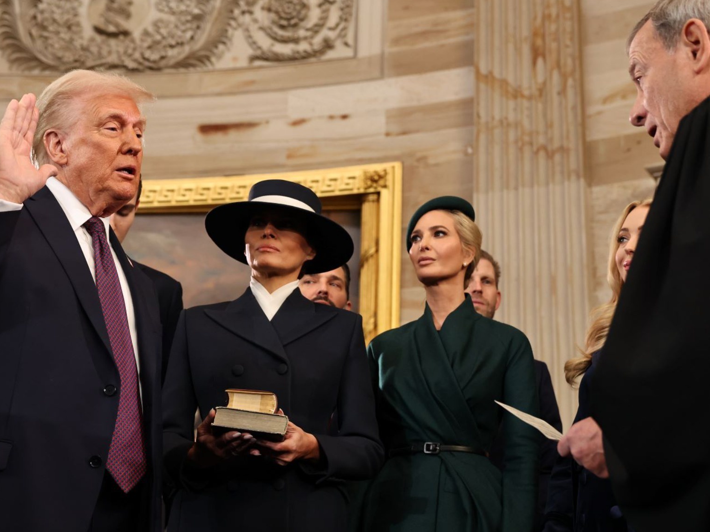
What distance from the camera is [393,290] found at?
6170mm

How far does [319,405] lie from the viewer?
2915 mm

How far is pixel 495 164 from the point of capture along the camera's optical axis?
6.18m

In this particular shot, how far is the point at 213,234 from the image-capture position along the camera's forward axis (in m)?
3.48

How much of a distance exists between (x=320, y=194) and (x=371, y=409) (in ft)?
12.0

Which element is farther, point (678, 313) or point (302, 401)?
point (302, 401)

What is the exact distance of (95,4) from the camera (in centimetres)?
755

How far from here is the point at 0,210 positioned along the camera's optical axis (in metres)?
2.06

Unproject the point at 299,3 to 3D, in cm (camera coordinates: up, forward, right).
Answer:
(210, 728, -44)

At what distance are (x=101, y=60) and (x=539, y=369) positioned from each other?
484 centimetres

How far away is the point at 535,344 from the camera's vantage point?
563 centimetres

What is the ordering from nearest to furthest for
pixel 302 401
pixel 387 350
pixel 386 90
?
pixel 302 401
pixel 387 350
pixel 386 90

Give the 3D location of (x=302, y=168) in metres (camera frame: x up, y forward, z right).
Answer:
(0.73, 6.81, -0.40)

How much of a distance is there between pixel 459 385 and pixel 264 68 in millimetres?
4528

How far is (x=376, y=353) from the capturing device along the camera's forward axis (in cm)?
354

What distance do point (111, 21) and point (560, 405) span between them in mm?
4773

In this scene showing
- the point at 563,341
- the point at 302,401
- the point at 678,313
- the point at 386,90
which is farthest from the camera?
the point at 386,90

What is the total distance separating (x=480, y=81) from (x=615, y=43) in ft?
3.03

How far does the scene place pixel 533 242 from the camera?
5920 mm

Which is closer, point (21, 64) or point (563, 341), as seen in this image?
point (563, 341)

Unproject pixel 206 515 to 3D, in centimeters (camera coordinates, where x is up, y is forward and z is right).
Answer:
(-75, 272, -45)

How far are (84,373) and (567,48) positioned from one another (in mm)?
4824
